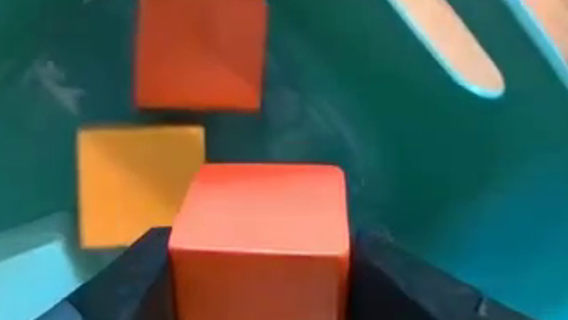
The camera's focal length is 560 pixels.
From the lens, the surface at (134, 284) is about 8 cm away.
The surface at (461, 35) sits 20 cm from the camera.
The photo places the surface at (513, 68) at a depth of 12 cm.
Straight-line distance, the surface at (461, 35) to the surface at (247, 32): 9 cm.
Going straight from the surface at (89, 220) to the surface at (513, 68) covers 10 cm.
